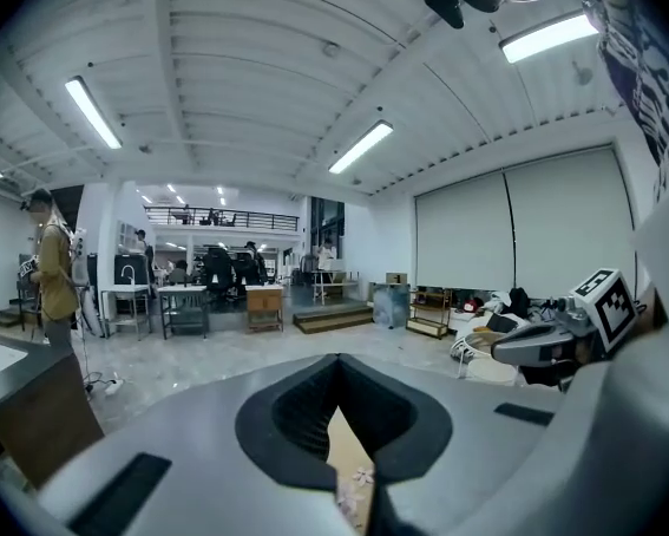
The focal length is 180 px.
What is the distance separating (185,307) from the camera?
241.9cm

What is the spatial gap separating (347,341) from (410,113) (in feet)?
10.424

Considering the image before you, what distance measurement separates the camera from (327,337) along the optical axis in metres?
2.750

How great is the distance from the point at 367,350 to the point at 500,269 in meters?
2.347

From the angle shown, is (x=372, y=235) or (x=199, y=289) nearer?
(x=199, y=289)

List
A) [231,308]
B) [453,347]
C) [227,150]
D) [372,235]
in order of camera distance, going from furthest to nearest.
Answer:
1. [372,235]
2. [231,308]
3. [227,150]
4. [453,347]

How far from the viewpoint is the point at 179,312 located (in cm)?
235.6

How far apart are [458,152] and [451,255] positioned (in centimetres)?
175.4

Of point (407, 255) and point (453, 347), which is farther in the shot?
point (407, 255)

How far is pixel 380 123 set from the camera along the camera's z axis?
1516mm

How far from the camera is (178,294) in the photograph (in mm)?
2220

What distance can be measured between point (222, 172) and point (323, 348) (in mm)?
3427

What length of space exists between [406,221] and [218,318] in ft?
13.249

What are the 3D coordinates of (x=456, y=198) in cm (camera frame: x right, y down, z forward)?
(214.6, -122.4, 267.2)

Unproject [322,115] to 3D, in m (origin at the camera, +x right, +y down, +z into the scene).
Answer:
(-0.144, -1.847, 1.756)

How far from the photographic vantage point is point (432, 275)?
3.151m

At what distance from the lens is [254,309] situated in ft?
8.887

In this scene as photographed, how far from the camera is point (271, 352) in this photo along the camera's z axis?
2.145 metres

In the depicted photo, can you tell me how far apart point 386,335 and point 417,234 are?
6.885 ft

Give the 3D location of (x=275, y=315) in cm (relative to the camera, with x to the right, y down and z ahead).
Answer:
(-107.4, 87.2, 309.3)

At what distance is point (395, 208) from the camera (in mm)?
3668

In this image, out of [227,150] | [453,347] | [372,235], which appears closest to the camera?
[453,347]

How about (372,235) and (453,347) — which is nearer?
(453,347)
